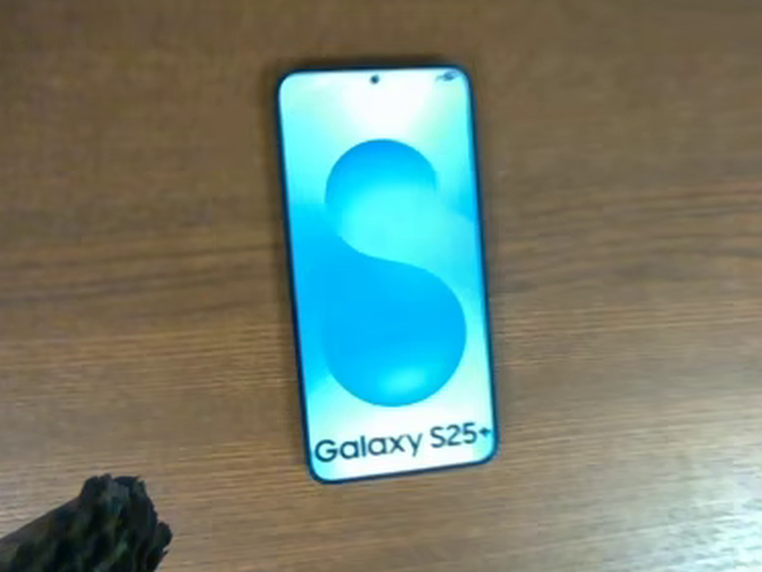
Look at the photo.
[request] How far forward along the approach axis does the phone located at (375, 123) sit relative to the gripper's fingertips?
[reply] It's 18 centimetres.
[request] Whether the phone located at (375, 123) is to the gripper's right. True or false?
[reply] false
